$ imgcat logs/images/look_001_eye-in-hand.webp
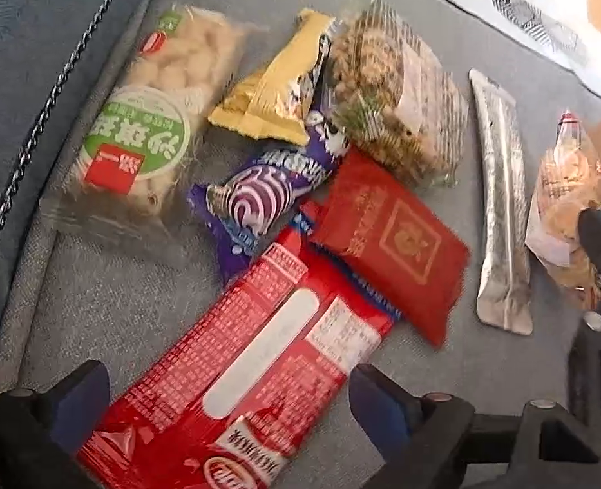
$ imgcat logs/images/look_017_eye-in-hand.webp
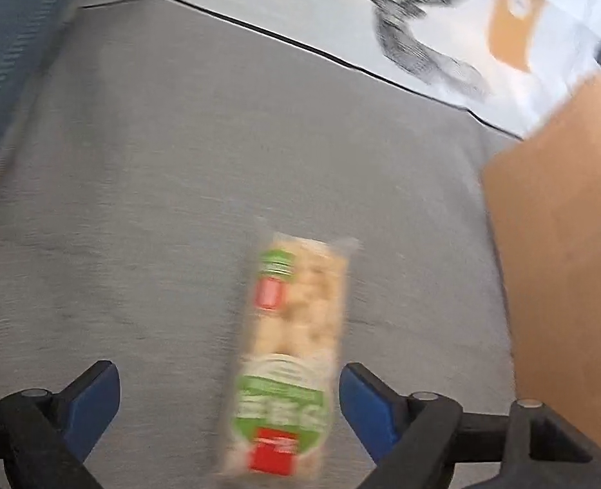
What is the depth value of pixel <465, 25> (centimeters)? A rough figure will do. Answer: 46
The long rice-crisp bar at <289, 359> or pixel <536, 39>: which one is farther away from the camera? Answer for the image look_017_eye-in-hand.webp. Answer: pixel <536, 39>
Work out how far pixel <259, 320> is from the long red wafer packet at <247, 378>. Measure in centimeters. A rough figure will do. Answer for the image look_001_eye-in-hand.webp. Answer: 2
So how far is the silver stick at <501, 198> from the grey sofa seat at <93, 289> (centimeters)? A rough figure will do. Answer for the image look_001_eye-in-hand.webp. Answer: 21
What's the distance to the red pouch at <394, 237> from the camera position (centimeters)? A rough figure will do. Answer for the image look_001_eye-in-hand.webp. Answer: 20
